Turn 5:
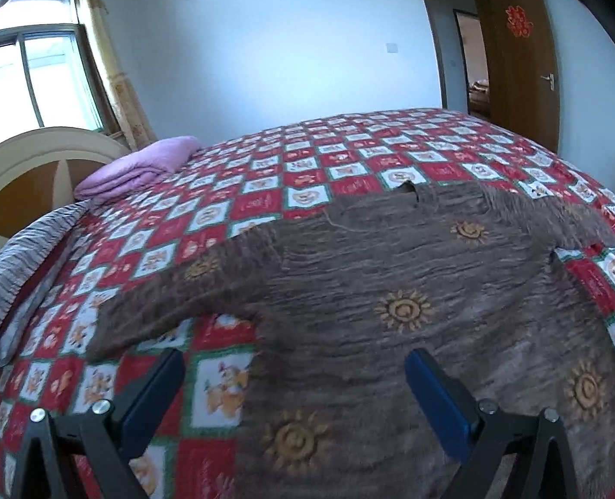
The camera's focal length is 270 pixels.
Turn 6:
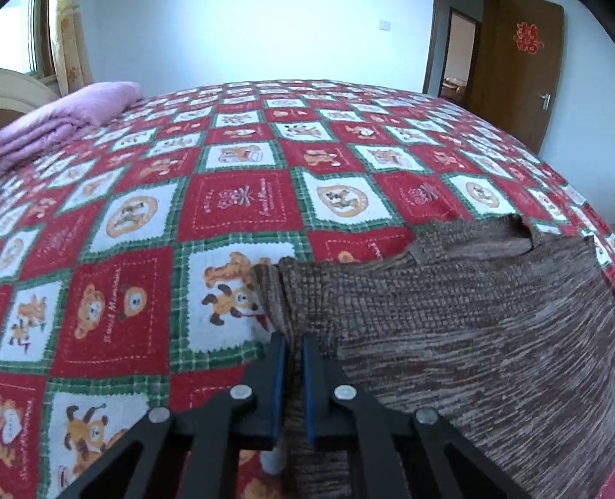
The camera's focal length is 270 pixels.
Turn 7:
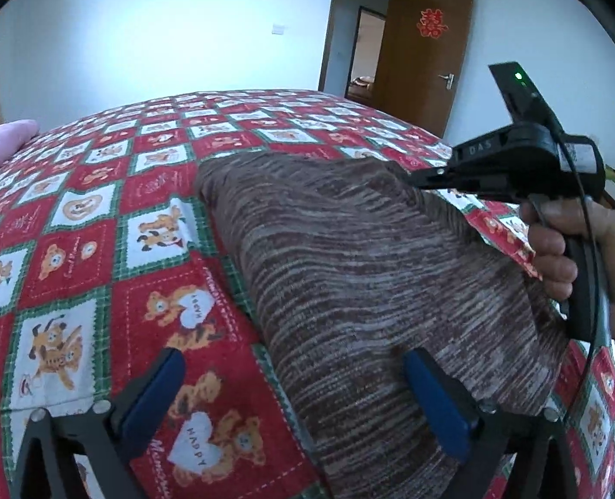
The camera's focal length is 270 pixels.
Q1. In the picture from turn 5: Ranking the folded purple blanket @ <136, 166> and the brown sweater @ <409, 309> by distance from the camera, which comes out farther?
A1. the folded purple blanket

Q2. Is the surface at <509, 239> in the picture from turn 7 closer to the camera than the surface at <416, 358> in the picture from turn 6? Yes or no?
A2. no

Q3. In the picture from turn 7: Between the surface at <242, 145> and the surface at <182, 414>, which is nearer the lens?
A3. the surface at <182, 414>

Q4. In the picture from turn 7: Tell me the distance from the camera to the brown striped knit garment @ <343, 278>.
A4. 12.3 centimeters

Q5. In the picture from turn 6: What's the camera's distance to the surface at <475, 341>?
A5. 12.5 centimeters

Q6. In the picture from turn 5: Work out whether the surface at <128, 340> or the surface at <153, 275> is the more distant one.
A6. the surface at <153, 275>

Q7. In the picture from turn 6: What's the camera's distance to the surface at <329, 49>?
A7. 148.4 centimeters

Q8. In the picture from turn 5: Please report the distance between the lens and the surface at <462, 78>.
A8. 298.0 centimeters

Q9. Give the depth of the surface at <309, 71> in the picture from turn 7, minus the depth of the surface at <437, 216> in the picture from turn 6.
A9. 161.9 centimeters

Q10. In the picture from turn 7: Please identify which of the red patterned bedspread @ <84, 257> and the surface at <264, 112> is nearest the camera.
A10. the red patterned bedspread @ <84, 257>

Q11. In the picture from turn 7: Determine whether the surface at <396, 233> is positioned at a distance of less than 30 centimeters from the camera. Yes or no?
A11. yes

